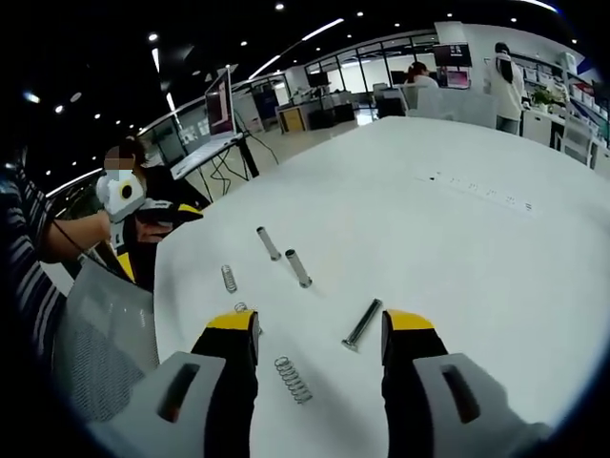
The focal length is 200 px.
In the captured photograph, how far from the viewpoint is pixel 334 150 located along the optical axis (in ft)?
2.135

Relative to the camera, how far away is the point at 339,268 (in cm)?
25.4

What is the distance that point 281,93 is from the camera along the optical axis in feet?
16.347

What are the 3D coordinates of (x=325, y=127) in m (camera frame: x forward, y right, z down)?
(4.590, 0.319, -2.432)

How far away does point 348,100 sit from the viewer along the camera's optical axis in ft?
14.988

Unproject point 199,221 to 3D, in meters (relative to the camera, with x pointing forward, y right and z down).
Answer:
(0.505, -0.317, -0.011)

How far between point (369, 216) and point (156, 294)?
1.457 feet

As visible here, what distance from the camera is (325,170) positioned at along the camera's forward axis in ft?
1.711

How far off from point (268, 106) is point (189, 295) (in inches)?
233.94

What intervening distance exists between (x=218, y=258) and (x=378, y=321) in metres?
0.295

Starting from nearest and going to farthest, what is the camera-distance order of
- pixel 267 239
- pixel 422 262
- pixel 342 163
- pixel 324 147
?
pixel 422 262, pixel 267 239, pixel 342 163, pixel 324 147

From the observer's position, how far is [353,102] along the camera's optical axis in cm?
460.8

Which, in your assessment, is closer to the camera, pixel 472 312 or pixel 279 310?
pixel 472 312

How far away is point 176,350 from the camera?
0.648 feet

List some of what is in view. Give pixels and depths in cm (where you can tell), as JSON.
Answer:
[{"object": "spring", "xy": [293, 379], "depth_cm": 15.3}, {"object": "grey chair", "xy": [99, 344]}]

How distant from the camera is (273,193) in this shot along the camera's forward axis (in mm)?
499

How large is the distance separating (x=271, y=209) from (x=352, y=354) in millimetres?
340

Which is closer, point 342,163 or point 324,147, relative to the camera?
point 342,163
